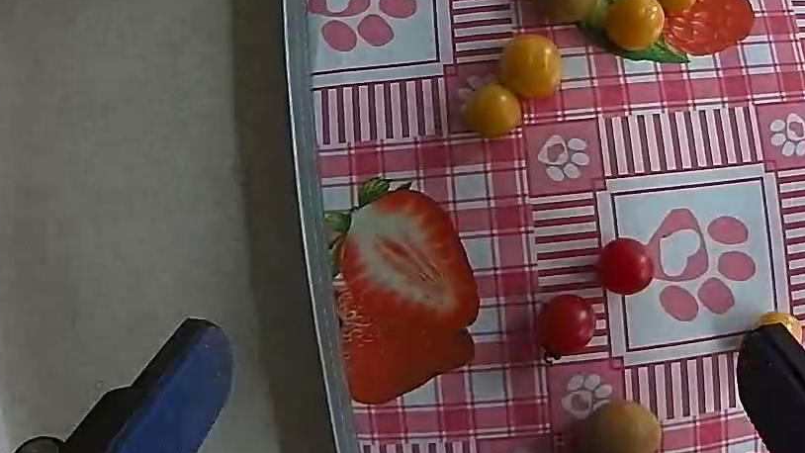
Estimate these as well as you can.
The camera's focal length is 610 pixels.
Sweeping your gaze down the frame from its upper edge, which would you notice first, the brown fruit at <620, 435> or the yellow cherry tomato at <532, 65>?
the yellow cherry tomato
Someone directly behind the camera, looking where it looks, wants to face the white tray at <126, 154>. Should they turn right or left?
left
Is a small leftward camera yaw a good way to centre the white tray at <126, 154>?
yes
Reading the photo row by row from the top, which of the yellow cherry tomato at <532, 65> or the brown fruit at <620, 435> would you reach first?
the yellow cherry tomato
